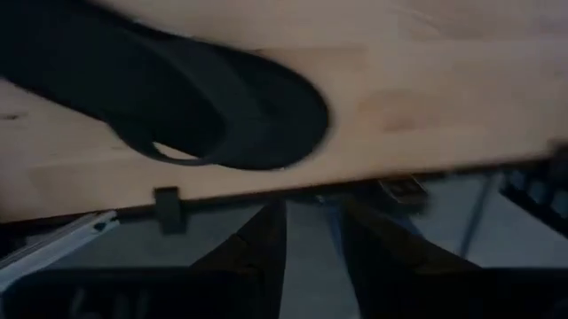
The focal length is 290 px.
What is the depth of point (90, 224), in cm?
29.1
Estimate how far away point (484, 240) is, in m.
0.462
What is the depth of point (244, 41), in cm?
25.6
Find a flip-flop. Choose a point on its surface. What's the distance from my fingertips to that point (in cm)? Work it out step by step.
Where the fingertips would meet: pixel (312, 212), depth ≈ 11.0 cm
Flip-flop: pixel (204, 105), depth ≈ 23.4 cm
Forward = object depth − fingertip depth = 23.4 − 11.0 = 12.4 cm
Right of the fingertips ≈ -7.6 cm
Down from the fingertips ≈ -6.5 cm
Straight-line distance = √(forward² + right² + down²) = √(12.4² + (-7.6)² + (-6.5)²) = 15.9 cm
